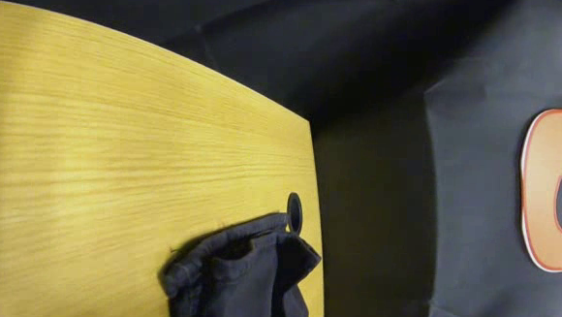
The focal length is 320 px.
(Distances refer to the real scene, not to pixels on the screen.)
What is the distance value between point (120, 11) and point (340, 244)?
22.43 inches

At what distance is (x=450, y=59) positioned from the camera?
378 mm

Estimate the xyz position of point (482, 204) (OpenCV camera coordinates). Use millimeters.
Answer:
(279, 52, 359)

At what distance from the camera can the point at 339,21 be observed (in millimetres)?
439

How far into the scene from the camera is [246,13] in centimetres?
47.5

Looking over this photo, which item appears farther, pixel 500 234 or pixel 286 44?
pixel 286 44

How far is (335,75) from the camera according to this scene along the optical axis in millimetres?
457

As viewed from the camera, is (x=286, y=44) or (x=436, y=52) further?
(x=286, y=44)

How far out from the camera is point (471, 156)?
36.7cm

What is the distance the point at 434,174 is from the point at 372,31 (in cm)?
25.1

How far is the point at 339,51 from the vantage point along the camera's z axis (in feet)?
1.478

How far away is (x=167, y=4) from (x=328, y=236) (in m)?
0.503

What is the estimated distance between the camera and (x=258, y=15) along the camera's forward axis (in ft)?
1.549

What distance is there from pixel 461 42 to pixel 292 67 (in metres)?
0.272

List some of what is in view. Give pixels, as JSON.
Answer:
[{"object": "cuffs", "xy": [236, 253]}]

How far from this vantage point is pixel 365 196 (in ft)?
1.409

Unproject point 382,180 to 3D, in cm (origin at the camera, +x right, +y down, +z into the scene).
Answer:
(14.2, 3.0, 41.9)
